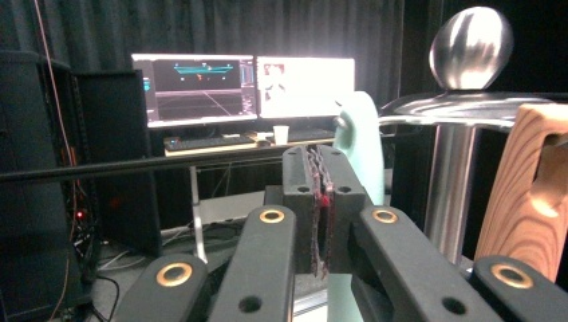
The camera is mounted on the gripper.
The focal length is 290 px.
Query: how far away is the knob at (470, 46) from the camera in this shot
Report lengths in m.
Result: Its depth is about 0.123 m.
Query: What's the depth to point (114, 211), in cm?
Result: Close to 172.7 cm.
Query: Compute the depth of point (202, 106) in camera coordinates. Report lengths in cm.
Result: The camera is 150.4 cm from point (202, 106).
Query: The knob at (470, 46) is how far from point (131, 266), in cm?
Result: About 201.0 cm.
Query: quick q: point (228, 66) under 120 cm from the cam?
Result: nope
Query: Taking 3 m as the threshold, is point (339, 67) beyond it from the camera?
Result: nope
